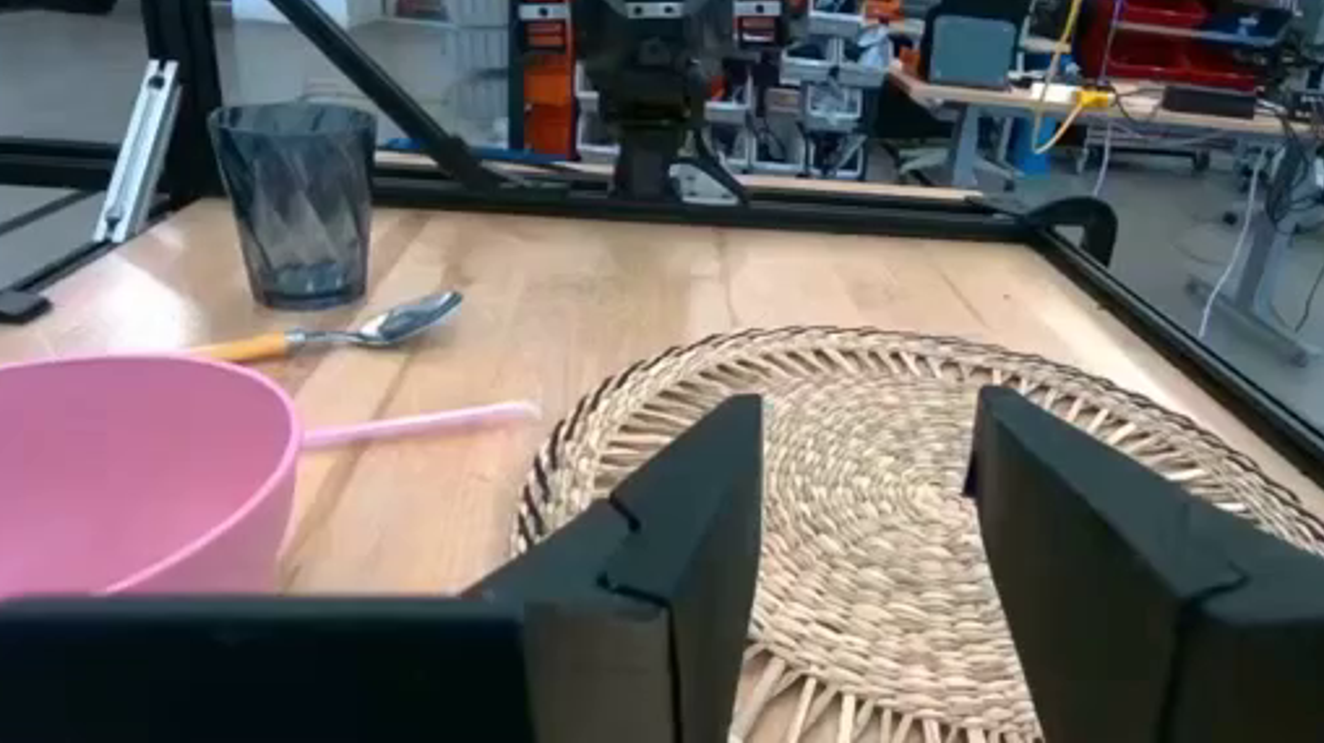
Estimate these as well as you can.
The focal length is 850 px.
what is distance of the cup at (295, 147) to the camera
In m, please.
0.484 m
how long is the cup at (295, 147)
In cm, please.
12.9 cm
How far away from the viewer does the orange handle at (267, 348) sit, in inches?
18.0 in
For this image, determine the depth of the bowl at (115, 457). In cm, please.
30.6 cm
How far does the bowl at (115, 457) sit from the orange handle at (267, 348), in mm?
158 mm
